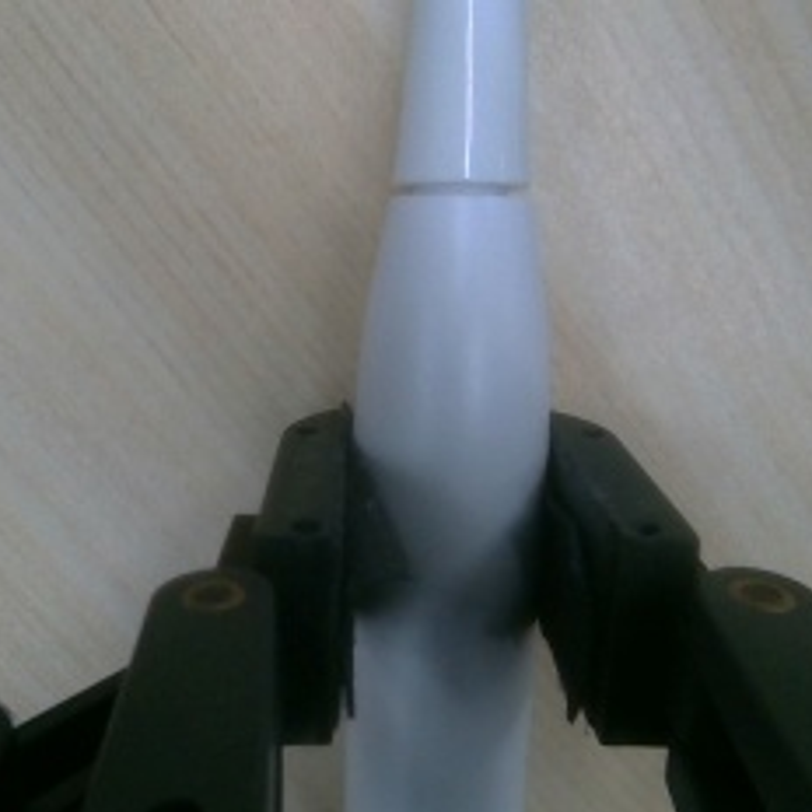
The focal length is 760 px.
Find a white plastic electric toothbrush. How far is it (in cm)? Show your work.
Pixel: (456, 379)
Endpoints: (354, 418), (547, 422)
Size in the image = sqrt((547 - 354)^2 + (422 - 418)^2) = 193 px
Actual size ≈ 2.2 cm
Distance = focal length * actual size / size in the image = 760 * 2.2 / 193 = 8.7 cm
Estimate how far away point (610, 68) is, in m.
0.097
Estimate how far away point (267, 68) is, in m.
0.097
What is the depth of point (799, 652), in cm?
6.2
